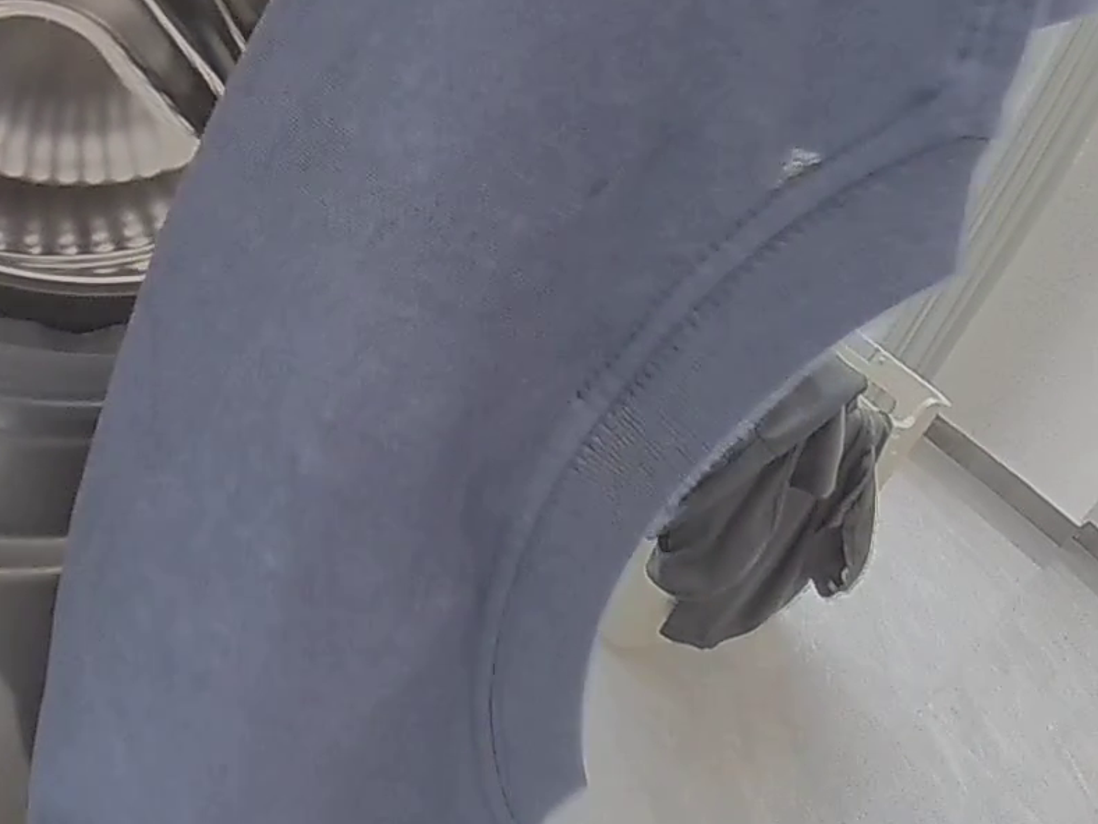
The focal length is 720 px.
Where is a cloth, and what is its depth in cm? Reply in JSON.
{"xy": [774, 522], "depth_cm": 57.4}
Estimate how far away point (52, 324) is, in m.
0.23
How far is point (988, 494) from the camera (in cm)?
214.5
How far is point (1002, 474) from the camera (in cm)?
218.3
